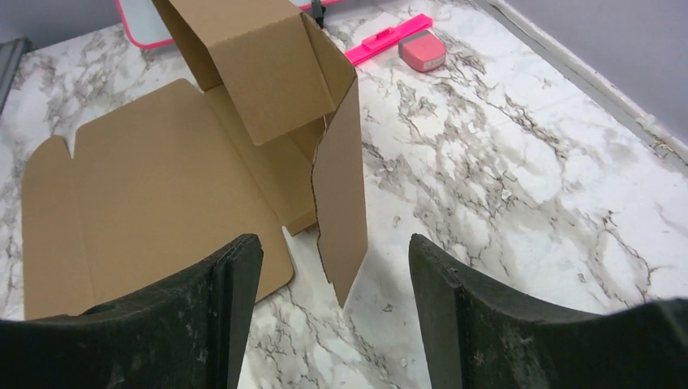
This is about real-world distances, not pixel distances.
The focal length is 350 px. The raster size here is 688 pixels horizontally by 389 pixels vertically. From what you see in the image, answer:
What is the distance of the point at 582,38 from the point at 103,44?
2.335 ft

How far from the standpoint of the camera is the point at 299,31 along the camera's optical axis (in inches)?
7.95

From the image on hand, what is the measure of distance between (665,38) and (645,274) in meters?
0.222

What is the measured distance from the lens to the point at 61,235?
371 mm

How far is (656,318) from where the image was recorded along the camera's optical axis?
0.109 ft

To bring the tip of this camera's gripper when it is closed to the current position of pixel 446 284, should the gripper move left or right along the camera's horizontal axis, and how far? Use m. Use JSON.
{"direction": "right", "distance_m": 0.031}

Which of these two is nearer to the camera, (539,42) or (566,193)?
(566,193)

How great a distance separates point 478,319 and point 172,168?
1.331 ft

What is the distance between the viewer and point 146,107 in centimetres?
47.3

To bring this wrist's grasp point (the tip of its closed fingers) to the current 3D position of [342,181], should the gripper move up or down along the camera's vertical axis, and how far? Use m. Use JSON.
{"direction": "up", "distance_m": 0.027}

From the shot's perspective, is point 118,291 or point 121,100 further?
point 121,100

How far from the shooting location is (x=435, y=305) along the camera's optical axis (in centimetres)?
10.2

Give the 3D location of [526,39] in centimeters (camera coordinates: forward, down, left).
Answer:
(43.9, -19.8, -22.8)

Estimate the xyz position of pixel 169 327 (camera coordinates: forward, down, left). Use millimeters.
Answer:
(72, 27, 37)

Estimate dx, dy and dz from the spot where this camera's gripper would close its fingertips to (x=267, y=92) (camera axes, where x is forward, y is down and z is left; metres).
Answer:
(0.057, -0.080, 0.041)

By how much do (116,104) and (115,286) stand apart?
287 mm

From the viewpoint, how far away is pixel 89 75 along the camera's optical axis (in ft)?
1.773

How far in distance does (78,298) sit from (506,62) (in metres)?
0.519

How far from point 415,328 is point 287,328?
102 millimetres

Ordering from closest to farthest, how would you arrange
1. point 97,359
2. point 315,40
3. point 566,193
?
point 97,359, point 315,40, point 566,193

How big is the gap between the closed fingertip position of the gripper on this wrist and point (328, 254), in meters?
0.063

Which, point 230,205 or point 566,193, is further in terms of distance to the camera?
point 230,205

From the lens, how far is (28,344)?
4.4 centimetres

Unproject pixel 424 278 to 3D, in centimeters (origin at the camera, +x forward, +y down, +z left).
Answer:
(11.7, 2.7, -2.6)

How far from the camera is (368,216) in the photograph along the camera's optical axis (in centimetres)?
32.9

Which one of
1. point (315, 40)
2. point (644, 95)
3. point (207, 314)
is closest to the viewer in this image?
point (207, 314)

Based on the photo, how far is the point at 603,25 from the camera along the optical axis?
0.373 m
